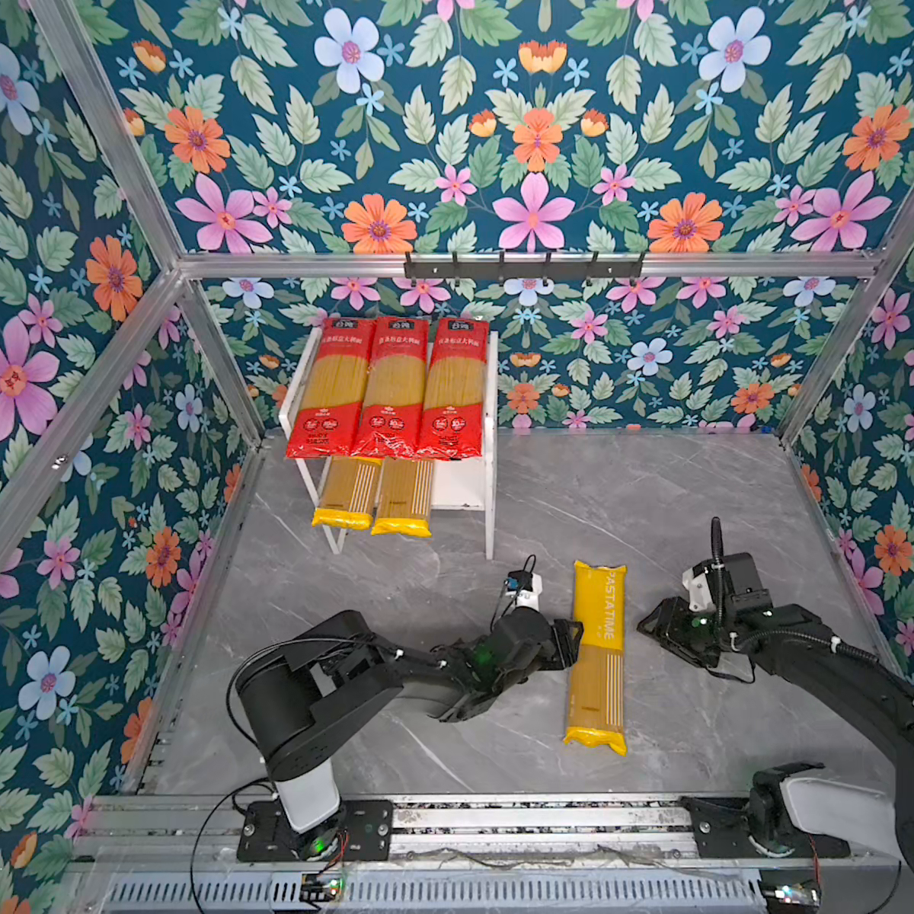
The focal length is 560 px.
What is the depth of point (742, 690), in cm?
88.5
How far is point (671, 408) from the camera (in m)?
1.230
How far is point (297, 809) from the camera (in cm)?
60.3
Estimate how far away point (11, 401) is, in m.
0.659
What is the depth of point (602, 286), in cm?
100.6
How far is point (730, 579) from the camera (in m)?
0.711
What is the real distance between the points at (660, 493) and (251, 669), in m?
0.853
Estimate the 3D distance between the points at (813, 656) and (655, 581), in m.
0.436
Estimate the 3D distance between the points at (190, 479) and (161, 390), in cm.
17.8
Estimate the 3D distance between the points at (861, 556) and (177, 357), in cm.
130.8
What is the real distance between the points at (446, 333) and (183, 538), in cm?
61.6
